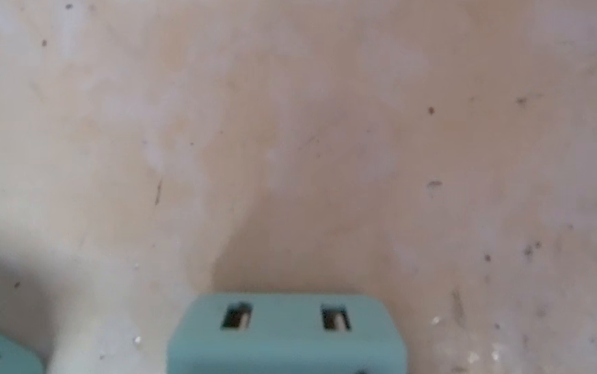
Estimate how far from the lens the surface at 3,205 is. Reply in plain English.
Measured from the camera, the surface at 3,205 is 10.0 cm away.
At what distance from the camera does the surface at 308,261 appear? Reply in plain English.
In camera coordinates, the surface at 308,261 has a depth of 9.9 cm.
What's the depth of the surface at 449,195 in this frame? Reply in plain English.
Measured from the camera, the surface at 449,195 is 9.6 cm away.
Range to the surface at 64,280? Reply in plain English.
The distance between the lens and the surface at 64,280 is 10.2 cm.
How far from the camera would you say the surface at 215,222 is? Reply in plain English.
The camera's distance to the surface at 215,222 comes out to 9.9 cm.
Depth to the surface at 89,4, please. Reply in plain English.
The surface at 89,4 is at a depth of 9.3 cm.
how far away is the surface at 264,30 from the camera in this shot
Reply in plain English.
From the lens, the surface at 264,30 is about 9.2 cm away.
